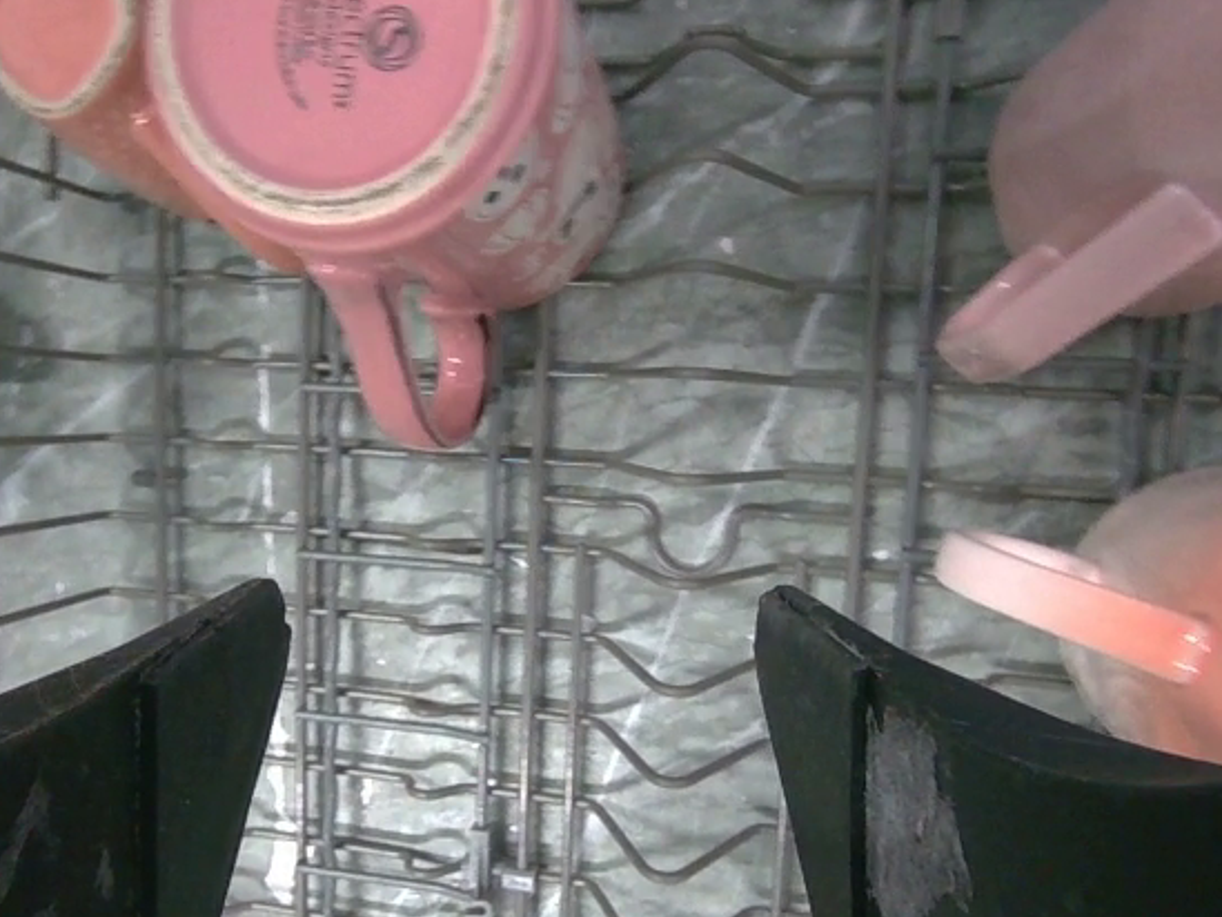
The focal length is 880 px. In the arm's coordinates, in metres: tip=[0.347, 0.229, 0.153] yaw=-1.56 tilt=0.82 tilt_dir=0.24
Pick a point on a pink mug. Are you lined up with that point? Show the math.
Pink mug: at (1147, 604)
Going straight down, the gripper lands at: (646, 509)
Offset right in the picture ~ 0.117 m
Offset up in the picture ~ -0.008 m
Picture right, in the arm's axes = (cos(yaw), sin(yaw)) = (cos(-1.56), sin(-1.56)) = (0.011, -1.000)
Picture up, in the arm's axes = (-sin(yaw), cos(yaw)) = (1.000, 0.011)
Move = offset right * picture right + offset up * picture up = 0.117 * (0.011, -1.000) + (-0.008) * (1.000, 0.011) = (-0.007, -0.117) m
Target = tip + move = (0.347, 0.229) + (-0.007, -0.117) = (0.340, 0.112) m
Distance to move = sqrt((-0.007)**2 + (-0.117)**2) = 0.117 m
Lined up (within 0.02 m)? 0.117 >= 0.02, so no
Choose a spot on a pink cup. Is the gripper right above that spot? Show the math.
Pink cup: at (406, 125)
Going straight down, the gripper lands at: (646, 509)
Offset right in the picture ~ -0.030 m
Offset up in the picture ~ 0.084 m
Picture right, in the arm's axes = (cos(yaw), sin(yaw)) = (cos(-1.56), sin(-1.56)) = (0.011, -1.000)
Picture up, in the arm's axes = (-sin(yaw), cos(yaw)) = (1.000, 0.011)
Move = offset right * picture right + offset up * picture up = -0.030 * (0.011, -1.000) + 0.084 * (1.000, 0.011) = (0.084, 0.031) m
Target = tip + move = (0.347, 0.229) + (0.084, 0.031) = (0.431, 0.260) m
Distance to move = sqrt(0.084**2 + 0.031**2) = 0.090 m
Lined up (within 0.02 m)? 0.090 >= 0.02, so no
